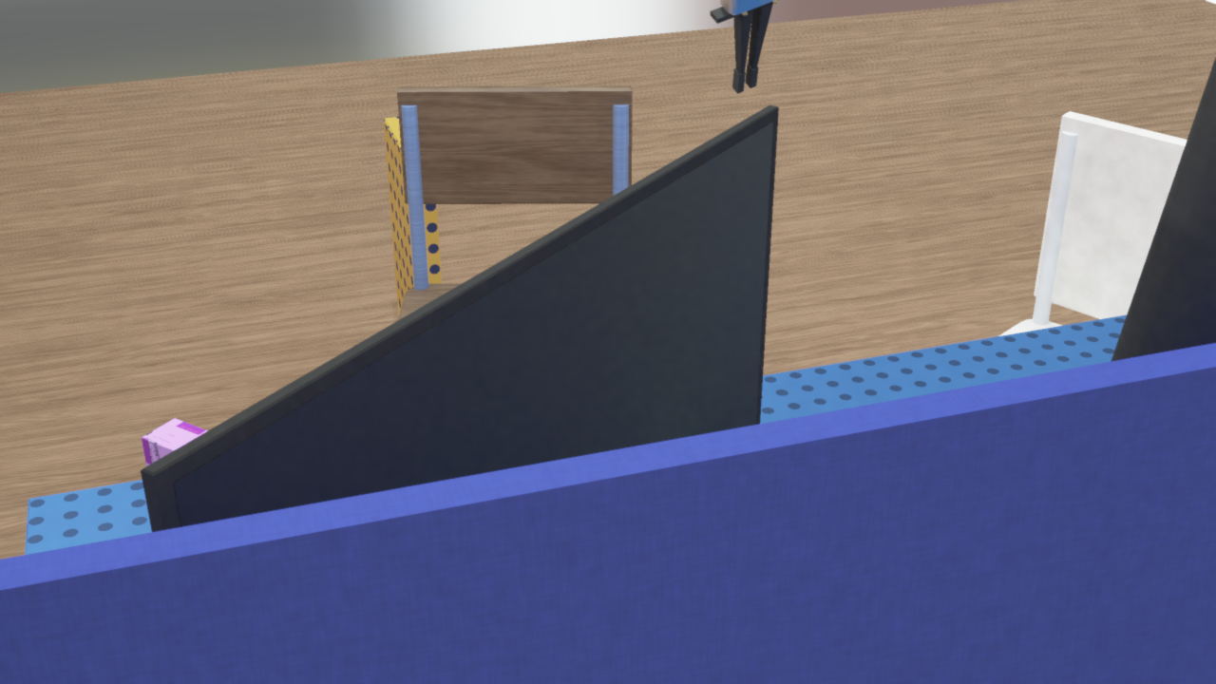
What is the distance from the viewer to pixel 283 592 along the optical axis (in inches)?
21.58

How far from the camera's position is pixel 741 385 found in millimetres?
1077

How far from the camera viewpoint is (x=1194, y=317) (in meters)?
0.898

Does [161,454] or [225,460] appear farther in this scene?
[161,454]

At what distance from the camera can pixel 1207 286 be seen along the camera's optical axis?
2.899ft

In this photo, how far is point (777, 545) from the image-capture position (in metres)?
0.620

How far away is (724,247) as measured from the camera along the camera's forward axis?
0.988 metres

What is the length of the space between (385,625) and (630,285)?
364 mm

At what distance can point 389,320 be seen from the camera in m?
3.557

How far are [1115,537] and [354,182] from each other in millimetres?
3915

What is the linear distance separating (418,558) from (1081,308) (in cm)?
211.5

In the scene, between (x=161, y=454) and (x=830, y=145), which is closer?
(x=161, y=454)

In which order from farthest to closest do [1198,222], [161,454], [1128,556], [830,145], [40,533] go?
[830,145] > [40,533] > [161,454] > [1198,222] > [1128,556]

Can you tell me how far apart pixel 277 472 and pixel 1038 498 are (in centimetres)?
35.7

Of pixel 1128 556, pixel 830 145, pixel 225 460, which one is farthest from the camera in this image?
pixel 830 145

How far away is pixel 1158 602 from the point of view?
28.46 inches

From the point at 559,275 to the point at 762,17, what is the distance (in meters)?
0.618

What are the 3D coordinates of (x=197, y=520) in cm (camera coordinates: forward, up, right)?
(60.6, -7.7, -17.9)

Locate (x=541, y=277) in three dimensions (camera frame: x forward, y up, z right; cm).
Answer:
(79.3, 3.6, -3.8)

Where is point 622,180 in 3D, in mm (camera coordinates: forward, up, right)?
(2553, 297, 27)

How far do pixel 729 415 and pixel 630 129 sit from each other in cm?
151.6

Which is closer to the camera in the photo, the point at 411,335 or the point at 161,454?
the point at 411,335

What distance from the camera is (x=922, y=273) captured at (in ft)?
12.506
